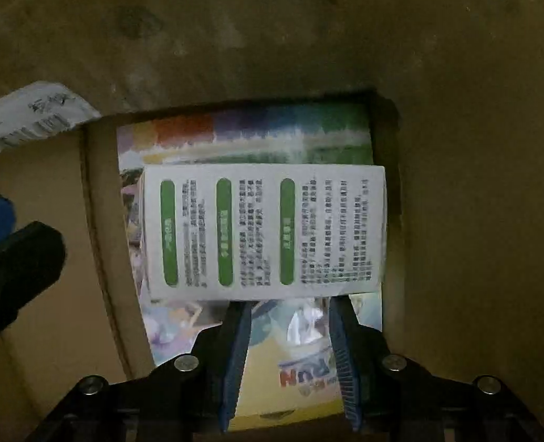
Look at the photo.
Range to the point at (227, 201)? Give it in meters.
0.104
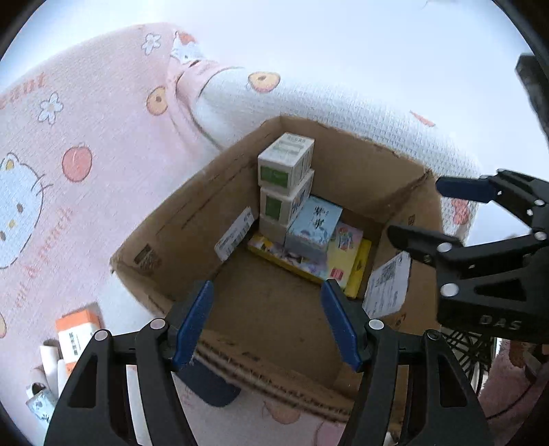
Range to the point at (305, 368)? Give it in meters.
0.250
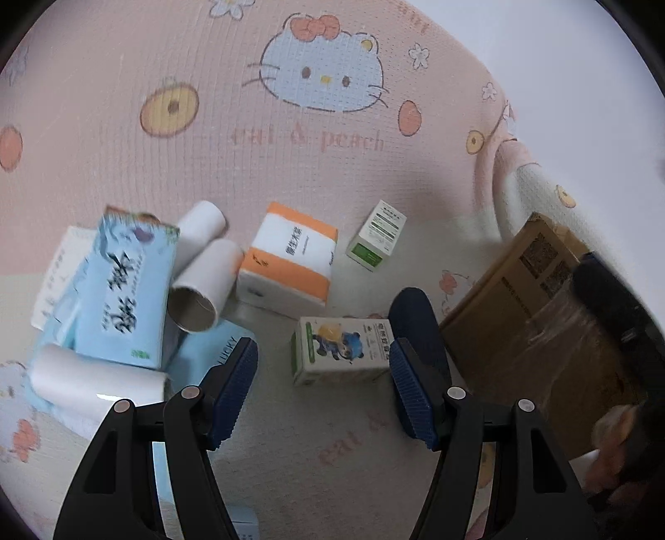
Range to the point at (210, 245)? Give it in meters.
0.223
